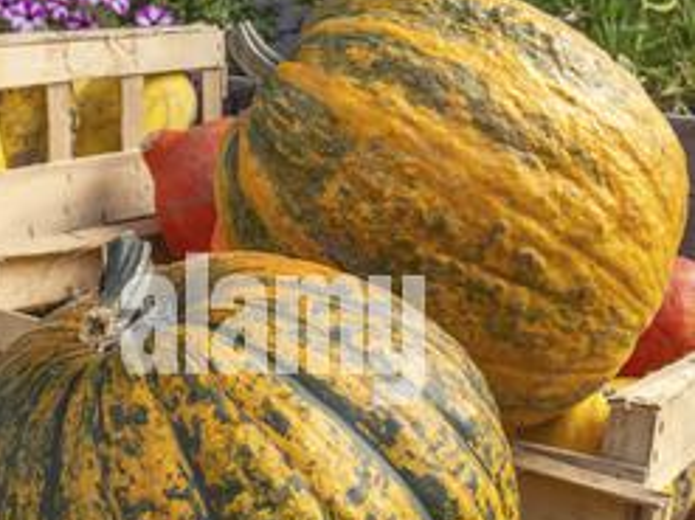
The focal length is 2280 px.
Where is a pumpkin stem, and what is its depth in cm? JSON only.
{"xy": [119, 293], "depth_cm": 146.0}
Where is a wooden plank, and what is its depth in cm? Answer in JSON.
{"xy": [77, 57], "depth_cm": 231.3}
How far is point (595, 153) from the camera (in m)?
1.654
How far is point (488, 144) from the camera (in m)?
1.640
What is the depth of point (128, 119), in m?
2.397
